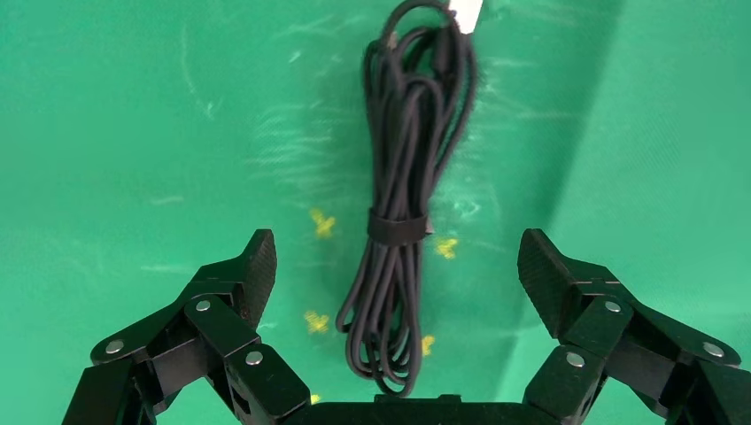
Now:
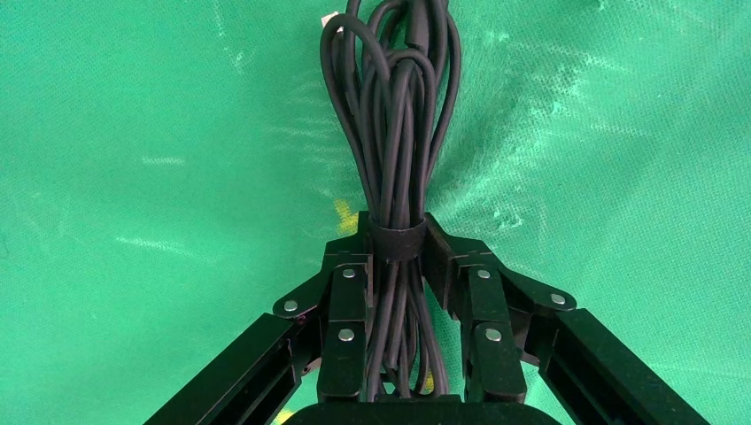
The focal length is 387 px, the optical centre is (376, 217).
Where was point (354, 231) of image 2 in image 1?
[329, 234]
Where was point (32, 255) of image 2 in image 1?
[81, 290]
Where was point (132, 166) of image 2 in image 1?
[143, 207]
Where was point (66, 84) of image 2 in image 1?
[83, 151]
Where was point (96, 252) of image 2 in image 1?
[129, 281]
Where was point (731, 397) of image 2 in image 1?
hidden
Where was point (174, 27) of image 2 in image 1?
[155, 92]
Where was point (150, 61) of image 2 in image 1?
[141, 122]
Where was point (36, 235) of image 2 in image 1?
[82, 274]
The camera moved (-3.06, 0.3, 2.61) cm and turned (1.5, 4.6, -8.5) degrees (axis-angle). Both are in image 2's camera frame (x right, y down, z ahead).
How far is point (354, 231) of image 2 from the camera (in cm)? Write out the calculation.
In image 1: (329, 234)
Lens distortion: small
Corrected for the turn = (329, 234) rotated by (-1.5, -4.6, 8.5) degrees = (294, 235)
Shift in x = 294 - 354 = -60 px
Pixels from centre = 294 - 376 = -82 px
Depth = (focal length * move right - pixels from centre * move ahead) / shift = (387 * (-3.06) - (-82) * 2.61) / (-60) = (-1184.22 - (-214.02)) / (-60) = -970.2 / (-60) = 16.2 cm
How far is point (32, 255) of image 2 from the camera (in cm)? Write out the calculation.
In image 1: (81, 290)
Lens distortion: small
Corrected for the turn = (81, 290) rotated by (-1.5, -4.6, 8.5) degrees = (18, 256)
Shift in x = 18 - 32 = -14 px
Pixels from centre = 18 - 376 = -358 px
Depth = (focal length * move right - pixels from centre * move ahead) / shift = (387 * (-3.06) - (-358) * 2.61) / (-14) = (-1184.22 - (-934.38)) / (-14) = -249.84 / (-14) = 17.8 cm
